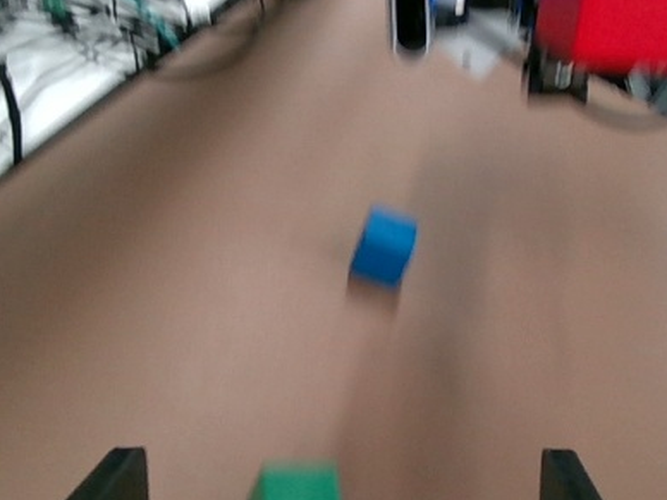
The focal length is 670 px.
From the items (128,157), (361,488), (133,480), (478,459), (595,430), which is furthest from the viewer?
(128,157)

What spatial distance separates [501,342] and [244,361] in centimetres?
25.7

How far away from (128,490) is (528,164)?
0.865 m

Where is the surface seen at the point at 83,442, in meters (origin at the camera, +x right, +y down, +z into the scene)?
(-0.164, 0.127, 0.460)

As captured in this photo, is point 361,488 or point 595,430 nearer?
point 361,488

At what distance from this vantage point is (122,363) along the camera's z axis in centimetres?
51.1

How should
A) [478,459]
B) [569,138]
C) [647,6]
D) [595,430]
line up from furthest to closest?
1. [569,138]
2. [595,430]
3. [478,459]
4. [647,6]

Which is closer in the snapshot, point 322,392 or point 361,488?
point 361,488

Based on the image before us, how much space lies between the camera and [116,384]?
0.497 metres

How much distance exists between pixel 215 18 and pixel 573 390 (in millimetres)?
695

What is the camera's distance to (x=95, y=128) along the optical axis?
2.279ft

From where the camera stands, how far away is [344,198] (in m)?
0.736

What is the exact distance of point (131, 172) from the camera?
0.662m

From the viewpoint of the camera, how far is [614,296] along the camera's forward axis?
30.02 inches

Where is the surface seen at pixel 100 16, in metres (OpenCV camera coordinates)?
(-0.289, -0.291, 0.836)

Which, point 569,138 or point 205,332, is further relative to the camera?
point 569,138

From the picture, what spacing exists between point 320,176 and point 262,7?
0.408 m

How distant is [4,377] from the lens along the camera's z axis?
476 mm

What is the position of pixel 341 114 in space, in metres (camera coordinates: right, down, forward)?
(0.011, -0.177, 0.864)

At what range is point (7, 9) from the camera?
2.471 feet

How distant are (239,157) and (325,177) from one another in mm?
98

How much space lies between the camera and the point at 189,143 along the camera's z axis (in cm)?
72.4

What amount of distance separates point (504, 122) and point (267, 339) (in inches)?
23.57
